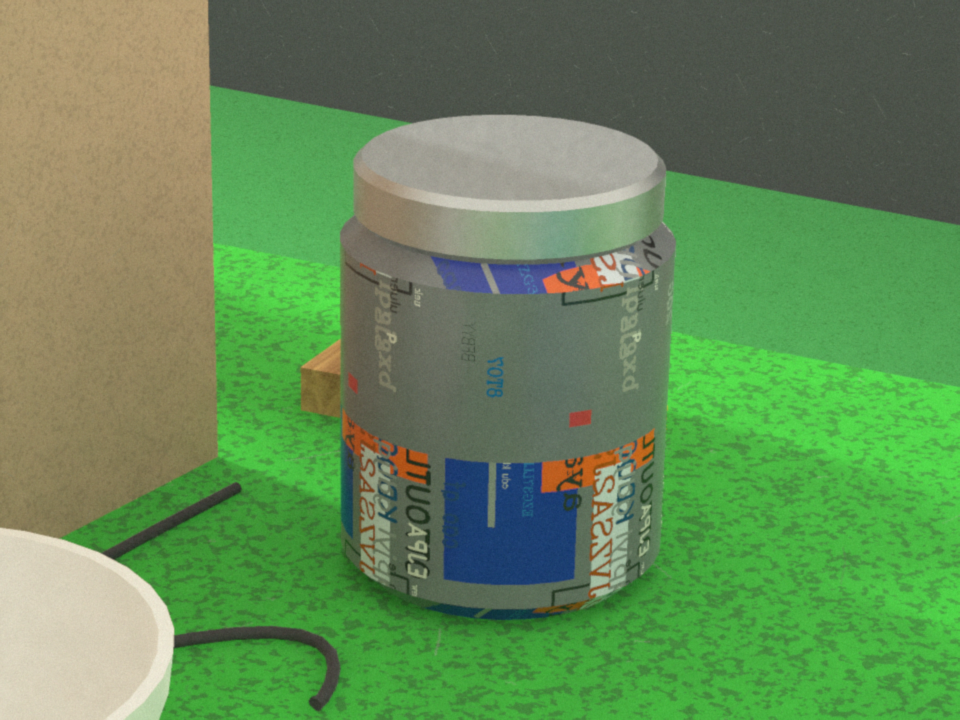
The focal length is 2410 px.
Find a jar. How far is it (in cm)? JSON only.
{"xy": [504, 363], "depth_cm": 54.0}
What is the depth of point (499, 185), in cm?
54.2
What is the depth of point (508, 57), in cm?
404.4
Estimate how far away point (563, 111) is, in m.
4.021
